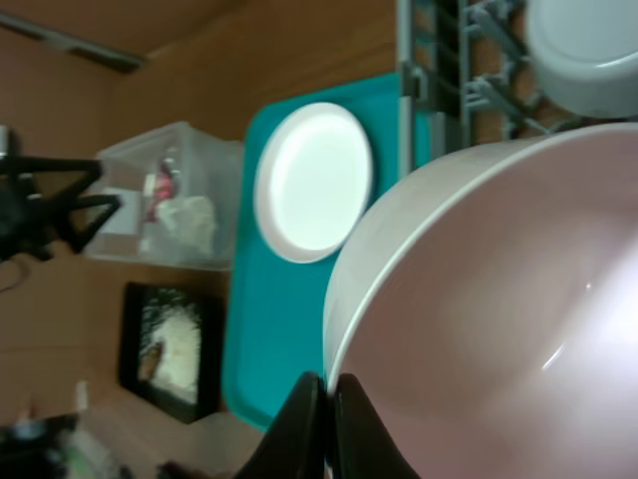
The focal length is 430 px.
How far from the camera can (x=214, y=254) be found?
2.122ft

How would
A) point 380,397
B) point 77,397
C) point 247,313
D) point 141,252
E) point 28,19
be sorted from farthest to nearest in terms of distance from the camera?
point 77,397 > point 28,19 > point 141,252 > point 247,313 > point 380,397

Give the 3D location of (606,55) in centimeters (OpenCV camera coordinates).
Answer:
(16.2, -10.3, 23.6)

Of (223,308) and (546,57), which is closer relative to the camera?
(546,57)

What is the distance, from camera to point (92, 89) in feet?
3.494

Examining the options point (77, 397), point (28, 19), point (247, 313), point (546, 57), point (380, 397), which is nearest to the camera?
point (380, 397)

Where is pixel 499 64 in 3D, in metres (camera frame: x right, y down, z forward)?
(0.159, -0.154, 0.375)

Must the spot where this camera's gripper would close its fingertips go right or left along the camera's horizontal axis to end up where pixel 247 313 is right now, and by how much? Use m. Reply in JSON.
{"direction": "left", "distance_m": 0.098}

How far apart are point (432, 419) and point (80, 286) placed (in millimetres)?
1084

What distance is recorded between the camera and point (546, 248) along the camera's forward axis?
13.7 cm

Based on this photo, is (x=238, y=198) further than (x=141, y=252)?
No

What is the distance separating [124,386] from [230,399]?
307 mm

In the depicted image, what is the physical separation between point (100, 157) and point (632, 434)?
2.698ft

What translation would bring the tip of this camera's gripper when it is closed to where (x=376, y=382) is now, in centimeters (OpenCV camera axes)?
(1.6, 0.8, 3.3)

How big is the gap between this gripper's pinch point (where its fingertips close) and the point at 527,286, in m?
0.087

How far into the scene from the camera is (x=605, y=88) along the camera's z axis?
24.6cm

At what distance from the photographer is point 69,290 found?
1019mm

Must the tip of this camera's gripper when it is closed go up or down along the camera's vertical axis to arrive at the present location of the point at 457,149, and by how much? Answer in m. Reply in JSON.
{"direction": "up", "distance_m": 0.111}

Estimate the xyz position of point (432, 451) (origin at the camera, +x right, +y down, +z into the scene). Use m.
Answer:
(0.035, 0.065, 0.131)

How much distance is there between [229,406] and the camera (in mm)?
581

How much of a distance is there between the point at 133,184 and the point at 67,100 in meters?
0.417

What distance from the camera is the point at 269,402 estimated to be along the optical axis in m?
0.545

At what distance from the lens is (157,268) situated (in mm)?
798

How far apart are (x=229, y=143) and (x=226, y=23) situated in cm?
24.4

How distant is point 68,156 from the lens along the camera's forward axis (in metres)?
1.025

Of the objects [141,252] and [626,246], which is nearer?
[626,246]

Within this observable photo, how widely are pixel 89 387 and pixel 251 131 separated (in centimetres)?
75.5
